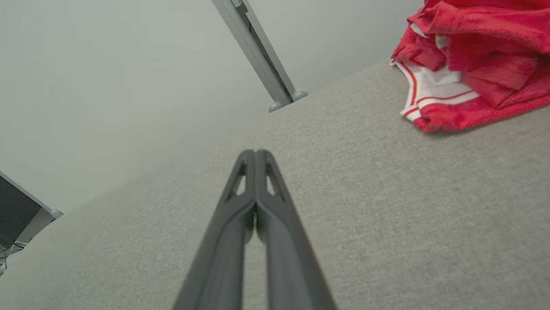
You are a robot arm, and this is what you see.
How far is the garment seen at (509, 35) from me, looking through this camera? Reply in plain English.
The garment seen at (509, 35) sits about 193 mm away.
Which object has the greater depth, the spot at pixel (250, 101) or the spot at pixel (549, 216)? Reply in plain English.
The spot at pixel (250, 101), it's more distant.
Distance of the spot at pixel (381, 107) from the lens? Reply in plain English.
Estimated at 311 mm.
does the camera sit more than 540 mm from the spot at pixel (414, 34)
No
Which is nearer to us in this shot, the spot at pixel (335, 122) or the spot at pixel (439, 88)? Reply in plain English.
Pretty sure it's the spot at pixel (439, 88).
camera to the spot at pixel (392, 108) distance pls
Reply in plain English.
I'd say 302 mm.
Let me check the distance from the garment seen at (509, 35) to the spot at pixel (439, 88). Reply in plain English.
Approximately 78 mm.
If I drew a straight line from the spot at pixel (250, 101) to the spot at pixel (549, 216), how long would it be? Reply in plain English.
It's about 655 mm.
